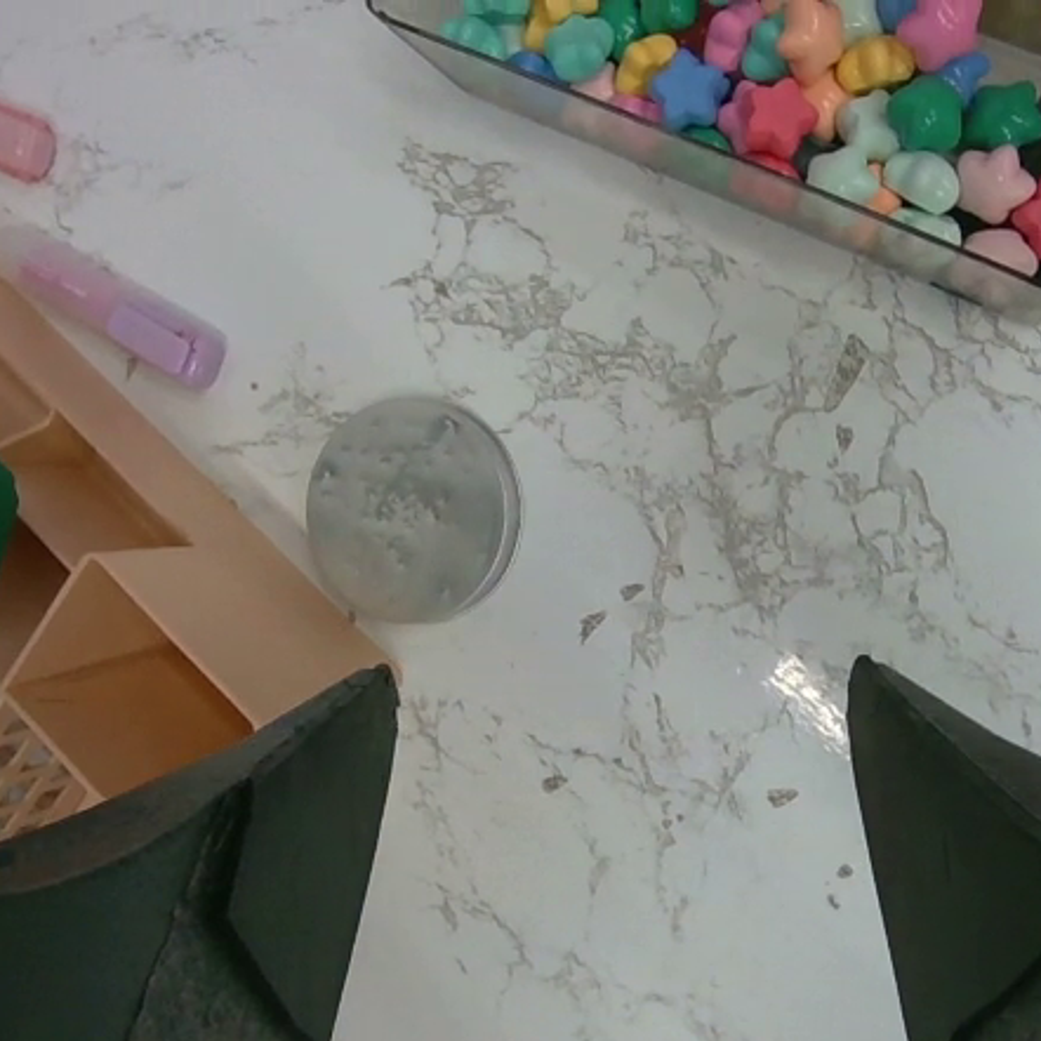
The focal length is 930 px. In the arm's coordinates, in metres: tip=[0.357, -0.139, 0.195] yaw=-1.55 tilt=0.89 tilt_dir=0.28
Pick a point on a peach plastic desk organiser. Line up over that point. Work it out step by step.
Peach plastic desk organiser: pixel (74, 670)
Where the gripper would land: (781, 605)
Gap right in the picture: about -0.244 m
Gap up in the picture: about -0.022 m
Picture right, in the arm's axes = (cos(yaw), sin(yaw)) = (cos(-1.55), sin(-1.55)) = (0.021, -1.000)
Picture up, in the arm's axes = (-sin(yaw), cos(yaw)) = (1.000, 0.021)
Move = gap right * picture right + gap up * picture up = -0.244 * (0.021, -1.000) + (-0.022) * (1.000, 0.021) = (-0.027, 0.244) m
Target = tip + move = (0.357, -0.139) + (-0.027, 0.244) = (0.330, 0.105) m
Length of the move = sqrt((-0.027)^2 + 0.244^2) = 0.245 m
Lined up before moving (within 0.02 m)? 0.245 >= 0.02, so no
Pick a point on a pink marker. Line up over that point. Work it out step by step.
Pink marker: pixel (67, 281)
Where the gripper would land: (781, 605)
Gap right in the picture: about -0.289 m
Gap up in the picture: about 0.132 m
Picture right, in the arm's axes = (cos(yaw), sin(yaw)) = (cos(-1.55), sin(-1.55)) = (0.021, -1.000)
Picture up, in the arm's axes = (-sin(yaw), cos(yaw)) = (1.000, 0.021)
Move = gap right * picture right + gap up * picture up = -0.289 * (0.021, -1.000) + 0.132 * (1.000, 0.021) = (0.126, 0.292) m
Target = tip + move = (0.357, -0.139) + (0.126, 0.292) = (0.483, 0.153) m
Length of the move = sqrt(0.126^2 + 0.292^2) = 0.318 m
Lined up before moving (within 0.02 m)? 0.318 >= 0.02, so no
